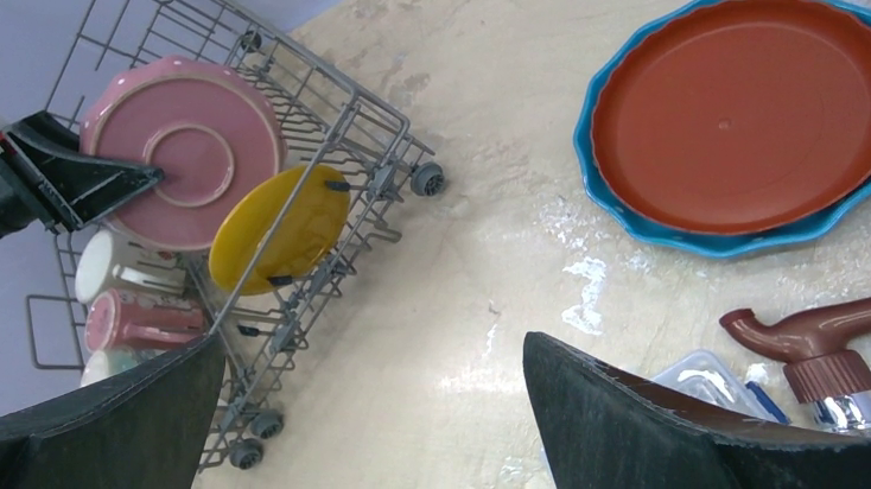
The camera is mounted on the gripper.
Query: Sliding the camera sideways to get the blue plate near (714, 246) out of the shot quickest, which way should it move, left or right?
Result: left
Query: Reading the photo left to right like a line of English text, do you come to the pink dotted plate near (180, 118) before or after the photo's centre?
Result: before
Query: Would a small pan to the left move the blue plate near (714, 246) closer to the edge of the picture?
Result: yes
